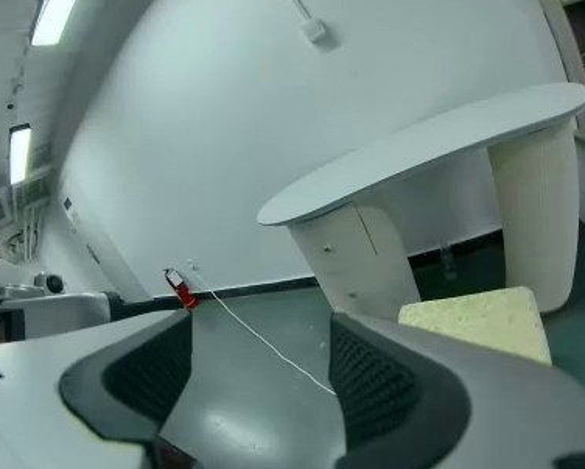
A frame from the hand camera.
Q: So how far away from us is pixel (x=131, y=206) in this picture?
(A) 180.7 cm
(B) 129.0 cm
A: (A) 180.7 cm
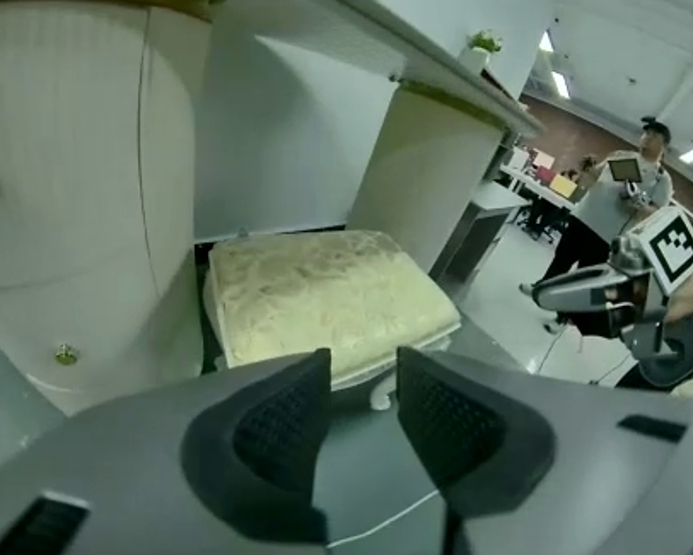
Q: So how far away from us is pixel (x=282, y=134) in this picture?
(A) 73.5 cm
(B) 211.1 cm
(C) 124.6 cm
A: (A) 73.5 cm
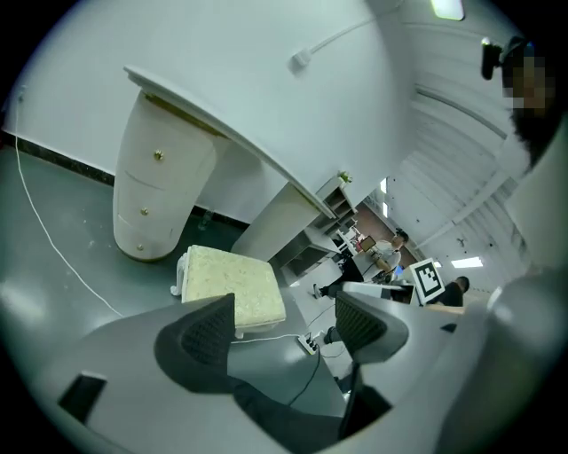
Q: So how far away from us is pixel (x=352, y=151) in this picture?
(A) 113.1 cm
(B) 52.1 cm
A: (A) 113.1 cm
